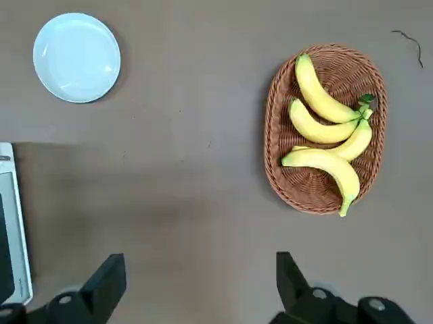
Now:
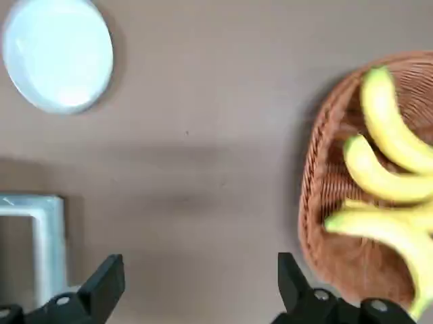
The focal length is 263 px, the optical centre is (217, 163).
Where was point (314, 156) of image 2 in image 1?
[270, 116]
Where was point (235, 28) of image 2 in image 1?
[208, 33]
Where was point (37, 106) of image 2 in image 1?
[62, 100]
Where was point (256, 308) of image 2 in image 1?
[242, 237]
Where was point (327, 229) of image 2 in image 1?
[284, 164]
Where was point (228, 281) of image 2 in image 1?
[220, 219]
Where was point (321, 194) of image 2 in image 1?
[278, 146]
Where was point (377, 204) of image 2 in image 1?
[315, 147]
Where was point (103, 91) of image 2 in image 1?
[114, 84]
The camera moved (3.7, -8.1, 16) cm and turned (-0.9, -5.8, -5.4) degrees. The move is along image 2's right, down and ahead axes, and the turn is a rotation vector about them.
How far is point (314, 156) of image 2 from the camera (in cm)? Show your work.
Match in image 1: (270, 116)
Lens distortion: small
With the camera's turn undone = (270, 116) rotated by (0.9, 5.8, 5.4) degrees = (303, 117)
Parallax in y = 117 - 156 = -39 px
Pixels from centre = 117 - 163 = -46 px
Depth = (focal length * move down - pixels from centre * move ahead) / parallax = (263 * (-8.1) - (-46) * 16) / (-39) = (-2130.3 - (-736)) / (-39) = -1394.3 / (-39) = 35.8 cm
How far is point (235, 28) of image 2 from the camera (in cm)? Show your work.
Match in image 1: (208, 33)
Lens distortion: small
With the camera's turn undone = (208, 33) rotated by (0.9, 5.8, 5.4) degrees = (247, 28)
Parallax in x = 247 - 235 = 12 px
Pixels from centre = 247 - 217 = 30 px
Depth = (focal length * move right - pixels from centre * move ahead) / parallax = (263 * 3.7 - 30 * 16) / 12 = (973.1 - 480) / 12 = 493.1 / 12 = 41.1 cm
